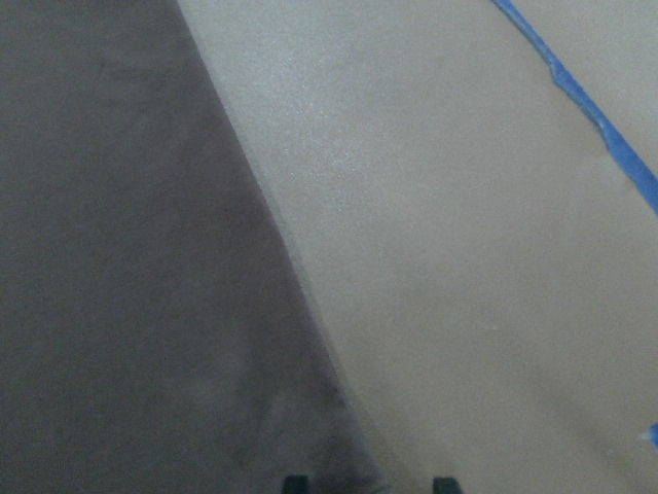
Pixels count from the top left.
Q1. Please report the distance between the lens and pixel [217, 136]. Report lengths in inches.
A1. 8.4 inches

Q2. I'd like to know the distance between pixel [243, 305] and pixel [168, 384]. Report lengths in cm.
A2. 3.9 centimetres

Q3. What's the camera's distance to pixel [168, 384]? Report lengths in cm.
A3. 17.2 centimetres

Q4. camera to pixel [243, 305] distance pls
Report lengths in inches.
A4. 7.2 inches

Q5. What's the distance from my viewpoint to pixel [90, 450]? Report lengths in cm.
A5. 16.5 centimetres

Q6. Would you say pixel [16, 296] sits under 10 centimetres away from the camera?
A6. no

